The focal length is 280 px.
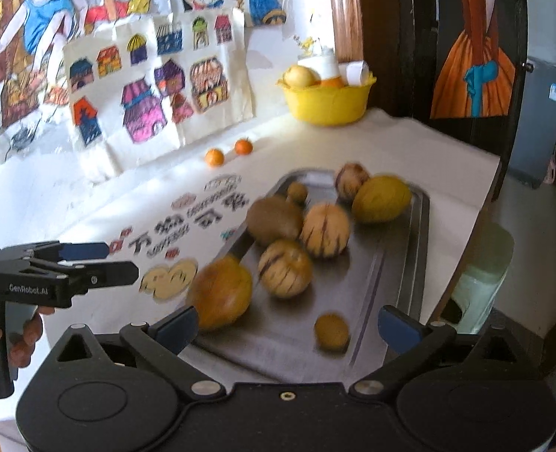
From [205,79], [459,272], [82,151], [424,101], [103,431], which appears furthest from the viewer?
[424,101]

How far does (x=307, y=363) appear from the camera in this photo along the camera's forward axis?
192 mm

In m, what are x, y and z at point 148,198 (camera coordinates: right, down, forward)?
(-0.212, -0.048, 0.421)

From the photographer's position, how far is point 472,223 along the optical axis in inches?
10.76

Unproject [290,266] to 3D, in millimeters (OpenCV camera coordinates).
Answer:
(10, 33, 222)

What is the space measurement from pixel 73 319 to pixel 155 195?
0.24 m

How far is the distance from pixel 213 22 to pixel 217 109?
0.593 ft

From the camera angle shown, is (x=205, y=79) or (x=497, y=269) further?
(x=497, y=269)

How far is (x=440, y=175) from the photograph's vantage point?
36.8 centimetres

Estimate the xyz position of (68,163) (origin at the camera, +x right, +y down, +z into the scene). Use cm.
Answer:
(-34.5, -10.8, 35.3)

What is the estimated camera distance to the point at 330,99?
1.552 feet

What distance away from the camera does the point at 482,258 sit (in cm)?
53.7

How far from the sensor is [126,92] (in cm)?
37.1

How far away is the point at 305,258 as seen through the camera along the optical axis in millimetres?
236

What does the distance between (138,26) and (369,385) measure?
0.52 m

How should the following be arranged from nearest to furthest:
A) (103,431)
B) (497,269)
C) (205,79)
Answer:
(103,431)
(205,79)
(497,269)

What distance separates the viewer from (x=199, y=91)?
46.4 cm

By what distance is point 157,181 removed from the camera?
1.511 feet

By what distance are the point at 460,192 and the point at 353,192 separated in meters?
0.17

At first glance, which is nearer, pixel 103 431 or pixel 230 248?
pixel 103 431

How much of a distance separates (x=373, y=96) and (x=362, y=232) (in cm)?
49.0

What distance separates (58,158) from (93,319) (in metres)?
0.28

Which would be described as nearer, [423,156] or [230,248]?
[230,248]
